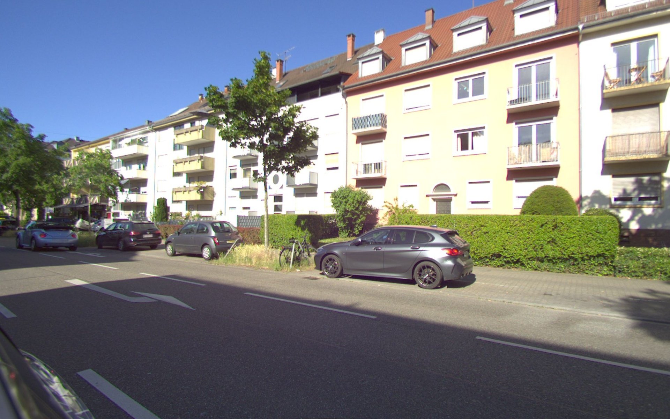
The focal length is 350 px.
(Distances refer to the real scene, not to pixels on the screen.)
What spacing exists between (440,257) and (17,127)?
37113 millimetres

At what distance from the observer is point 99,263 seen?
41.1 feet

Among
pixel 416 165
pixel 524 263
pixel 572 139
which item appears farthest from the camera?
pixel 416 165

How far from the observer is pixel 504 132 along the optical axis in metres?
18.5

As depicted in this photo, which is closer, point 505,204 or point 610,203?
point 610,203

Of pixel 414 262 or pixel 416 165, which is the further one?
pixel 416 165

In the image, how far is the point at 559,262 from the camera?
10523mm

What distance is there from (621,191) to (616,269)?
795cm

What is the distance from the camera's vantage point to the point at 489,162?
61.8 ft

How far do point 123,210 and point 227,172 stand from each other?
66.7 ft

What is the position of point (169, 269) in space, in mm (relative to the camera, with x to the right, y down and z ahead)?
(-5128, 1907, 11144)

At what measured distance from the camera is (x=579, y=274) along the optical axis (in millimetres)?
10184

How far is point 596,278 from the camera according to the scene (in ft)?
32.4

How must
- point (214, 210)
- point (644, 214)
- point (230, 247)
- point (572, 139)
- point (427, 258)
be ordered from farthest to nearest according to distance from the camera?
point (214, 210), point (572, 139), point (644, 214), point (230, 247), point (427, 258)

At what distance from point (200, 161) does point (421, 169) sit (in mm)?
22847

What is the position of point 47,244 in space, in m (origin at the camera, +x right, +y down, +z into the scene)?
(-12.60, 1.59, 15.57)

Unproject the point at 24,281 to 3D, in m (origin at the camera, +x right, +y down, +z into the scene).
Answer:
(-7.41, 1.72, 8.47)

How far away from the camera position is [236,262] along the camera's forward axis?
12149mm

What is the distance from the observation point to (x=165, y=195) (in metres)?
37.9

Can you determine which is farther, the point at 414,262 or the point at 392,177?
the point at 392,177

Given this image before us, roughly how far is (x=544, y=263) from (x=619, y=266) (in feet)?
5.97

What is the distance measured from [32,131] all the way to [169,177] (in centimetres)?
1213

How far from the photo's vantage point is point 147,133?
4059cm
